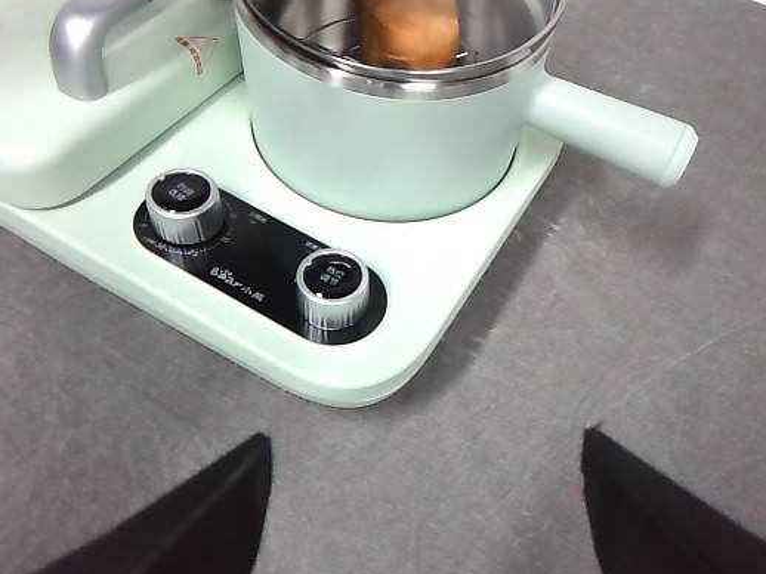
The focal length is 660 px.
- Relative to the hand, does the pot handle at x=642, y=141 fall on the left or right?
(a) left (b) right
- b
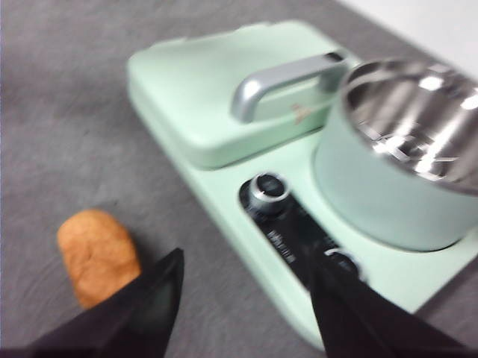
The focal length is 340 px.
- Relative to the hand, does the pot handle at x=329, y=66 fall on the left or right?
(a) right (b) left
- a
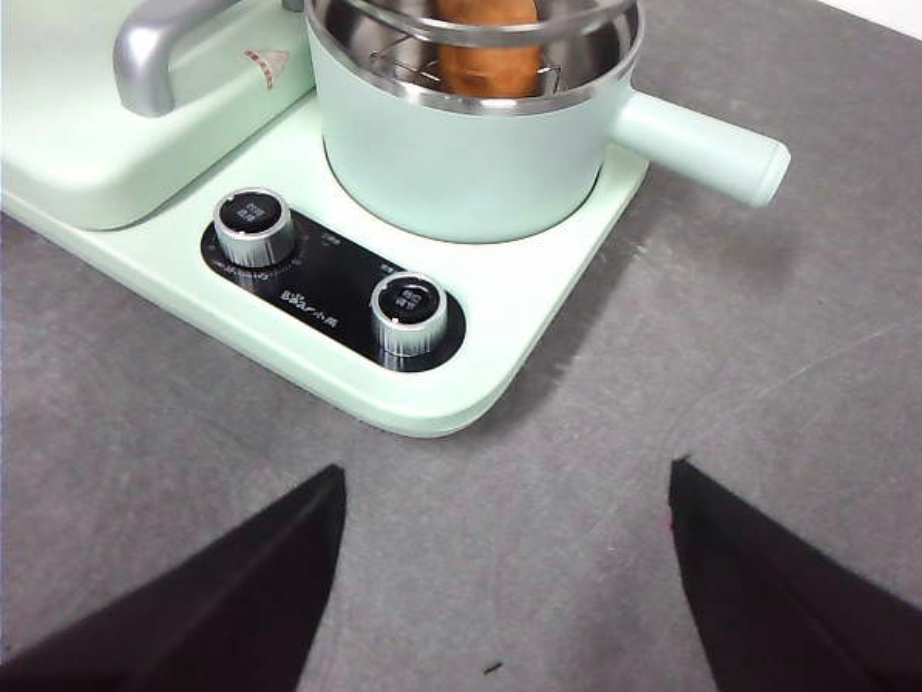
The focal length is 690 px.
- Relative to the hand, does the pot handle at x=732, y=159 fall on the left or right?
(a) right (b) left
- a
